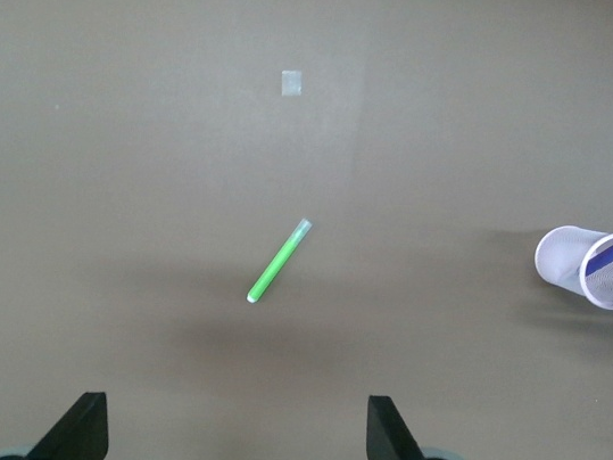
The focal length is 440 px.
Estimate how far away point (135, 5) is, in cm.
55.2
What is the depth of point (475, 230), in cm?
58.9
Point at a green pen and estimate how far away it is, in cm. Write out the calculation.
Location: (278, 262)
Endpoints: (249, 302), (308, 221)
Span in pixels = sqrt((308 - 249)^2 + (302 - 221)^2) = 100 px
Real span: about 13.5 cm
Distance = focal length * real span / span in pixels = 440 * 13.5 / 100 = 59.4 cm
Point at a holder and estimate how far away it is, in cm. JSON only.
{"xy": [570, 264], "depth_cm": 52.8}
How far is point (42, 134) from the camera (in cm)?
57.6
